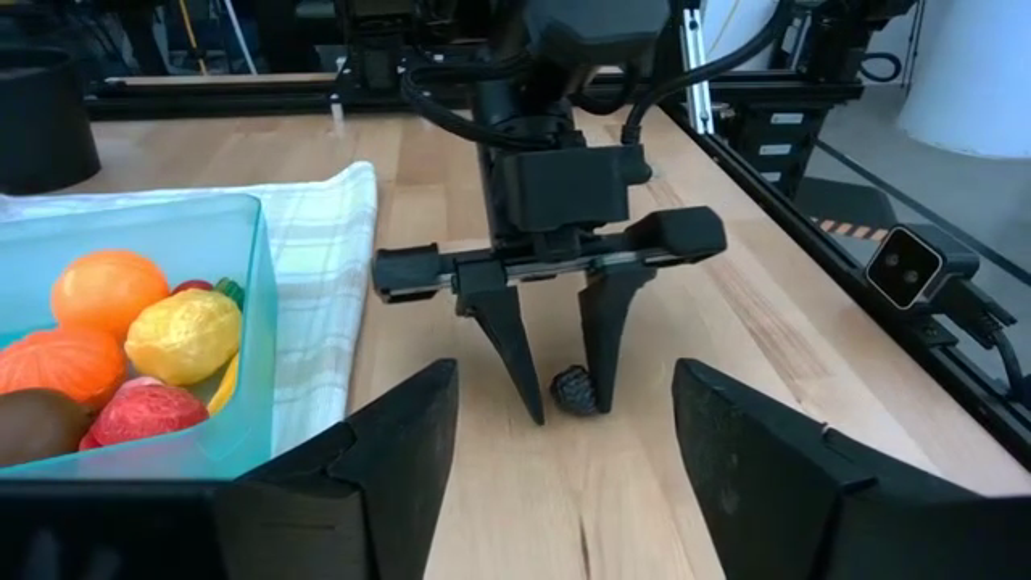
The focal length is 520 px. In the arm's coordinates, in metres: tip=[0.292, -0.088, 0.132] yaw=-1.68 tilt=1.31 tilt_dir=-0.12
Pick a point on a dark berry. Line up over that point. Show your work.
Dark berry: at (574, 389)
Going straight down, the gripper lands: below the picture
Gap right in the picture ≈ 0.022 m
Gap up in the picture ≈ 0.120 m
Picture right, in the arm's axes = (cos(yaw), sin(yaw)) = (cos(-1.68), sin(-1.68)) = (-0.109, -0.994)
Picture up, in the arm's axes = (-sin(yaw), cos(yaw)) = (0.994, -0.109)
Move = gap right × picture right + gap up × picture up = 0.022 × (-0.109, -0.994) + 0.120 × (0.994, -0.109) = (0.117, -0.035) m
Goal = tip + move = (0.292, -0.088) + (0.117, -0.035) = (0.409, -0.123) m
Distance to move = √(0.117² + (-0.035)²) = 0.122 m
Lined up already (within 0.02 m)? 0.122 ≥ 0.02, so no
